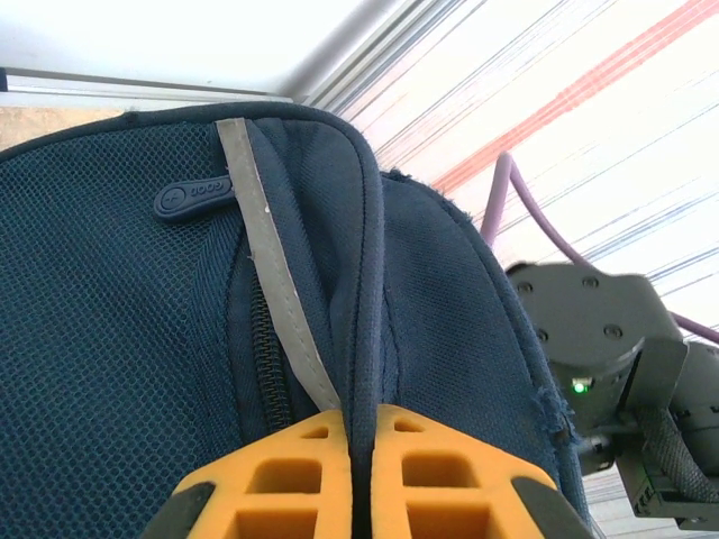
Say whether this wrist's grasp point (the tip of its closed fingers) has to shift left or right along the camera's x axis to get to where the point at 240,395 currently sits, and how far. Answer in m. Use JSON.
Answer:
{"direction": "left", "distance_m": 0.030}

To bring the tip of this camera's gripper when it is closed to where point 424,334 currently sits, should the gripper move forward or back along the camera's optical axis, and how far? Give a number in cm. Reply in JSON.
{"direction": "forward", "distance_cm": 2.4}

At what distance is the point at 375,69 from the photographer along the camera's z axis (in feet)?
2.426

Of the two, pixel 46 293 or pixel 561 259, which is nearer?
pixel 46 293

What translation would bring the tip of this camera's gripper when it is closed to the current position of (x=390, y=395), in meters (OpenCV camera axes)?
(0.008, -0.003, 0.014)

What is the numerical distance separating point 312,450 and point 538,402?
0.184ft

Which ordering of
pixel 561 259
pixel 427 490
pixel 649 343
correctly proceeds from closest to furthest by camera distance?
pixel 427 490, pixel 649 343, pixel 561 259

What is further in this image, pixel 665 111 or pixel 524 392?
pixel 665 111

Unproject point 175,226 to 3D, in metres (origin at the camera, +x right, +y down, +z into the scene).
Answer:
(-0.055, -0.012, 0.133)

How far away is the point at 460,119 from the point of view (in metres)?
0.712

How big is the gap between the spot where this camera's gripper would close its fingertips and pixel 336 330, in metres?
0.022

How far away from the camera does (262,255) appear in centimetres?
11.4

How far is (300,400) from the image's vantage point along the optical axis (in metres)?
0.108

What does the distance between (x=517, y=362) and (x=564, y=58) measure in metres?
0.669

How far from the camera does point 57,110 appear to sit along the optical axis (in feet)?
1.264

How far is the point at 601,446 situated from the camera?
0.695 ft

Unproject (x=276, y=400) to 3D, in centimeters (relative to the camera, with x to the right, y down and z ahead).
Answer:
(-2.0, 3.4, 11.1)

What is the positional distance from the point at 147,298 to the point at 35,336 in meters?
0.034

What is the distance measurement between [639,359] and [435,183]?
61.6cm

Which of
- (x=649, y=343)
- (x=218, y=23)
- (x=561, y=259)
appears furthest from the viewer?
(x=561, y=259)

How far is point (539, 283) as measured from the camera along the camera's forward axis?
0.191 metres

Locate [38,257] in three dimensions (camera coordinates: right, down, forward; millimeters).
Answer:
(-97, -3, 132)

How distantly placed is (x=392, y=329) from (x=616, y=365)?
0.319ft

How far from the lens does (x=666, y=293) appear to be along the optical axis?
66.0 cm

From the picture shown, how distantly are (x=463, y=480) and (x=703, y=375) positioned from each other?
0.724 ft

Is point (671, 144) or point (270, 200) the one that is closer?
point (270, 200)

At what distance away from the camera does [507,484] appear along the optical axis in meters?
0.061
